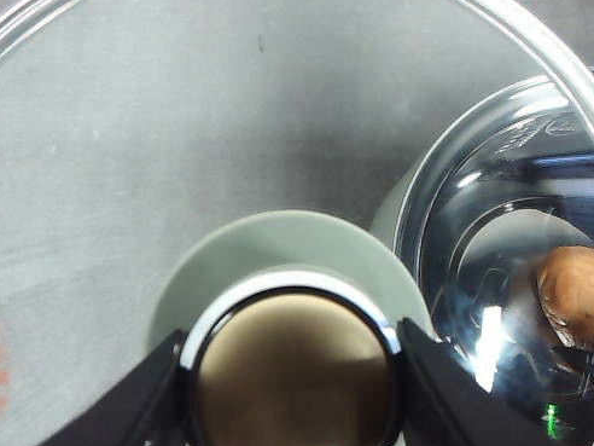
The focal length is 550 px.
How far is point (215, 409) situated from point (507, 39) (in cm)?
13.5

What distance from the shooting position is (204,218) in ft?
1.443

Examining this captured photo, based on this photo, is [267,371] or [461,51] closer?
[267,371]

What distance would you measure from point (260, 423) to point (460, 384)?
0.121ft

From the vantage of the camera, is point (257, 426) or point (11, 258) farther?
point (11, 258)

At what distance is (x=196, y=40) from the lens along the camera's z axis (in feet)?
1.557

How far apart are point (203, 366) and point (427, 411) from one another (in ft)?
0.136

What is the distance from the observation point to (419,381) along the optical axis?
0.332ft

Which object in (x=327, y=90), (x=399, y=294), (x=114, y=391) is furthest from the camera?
(x=327, y=90)

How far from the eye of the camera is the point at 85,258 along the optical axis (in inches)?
17.12

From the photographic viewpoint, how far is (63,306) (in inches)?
16.79

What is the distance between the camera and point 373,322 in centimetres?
10.5

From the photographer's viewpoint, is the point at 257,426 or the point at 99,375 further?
the point at 99,375

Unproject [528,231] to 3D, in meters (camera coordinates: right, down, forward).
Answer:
(0.164, 0.006, 0.389)

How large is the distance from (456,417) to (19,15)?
0.489 ft

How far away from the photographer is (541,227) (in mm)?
387

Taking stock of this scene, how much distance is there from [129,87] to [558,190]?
34.6cm

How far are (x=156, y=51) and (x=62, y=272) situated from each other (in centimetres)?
20.1

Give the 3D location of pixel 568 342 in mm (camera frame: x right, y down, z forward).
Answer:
(168, 74, 343)

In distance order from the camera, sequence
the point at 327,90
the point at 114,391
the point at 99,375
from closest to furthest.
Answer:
the point at 114,391 → the point at 99,375 → the point at 327,90

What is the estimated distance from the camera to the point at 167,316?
0.125 meters

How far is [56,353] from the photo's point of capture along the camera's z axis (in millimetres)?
419

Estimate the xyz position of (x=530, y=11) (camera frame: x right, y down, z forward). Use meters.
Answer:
(0.203, -0.183, 0.472)
